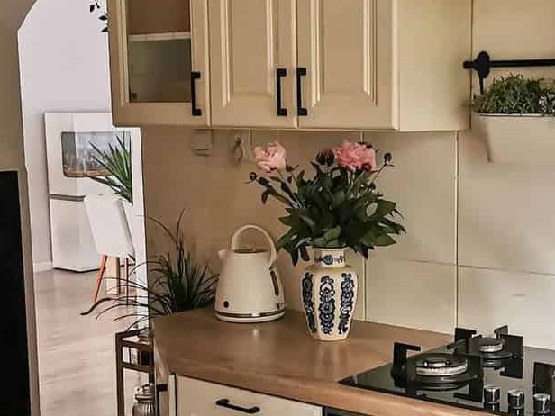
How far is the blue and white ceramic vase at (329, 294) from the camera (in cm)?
266.8
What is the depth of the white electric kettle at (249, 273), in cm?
292.4
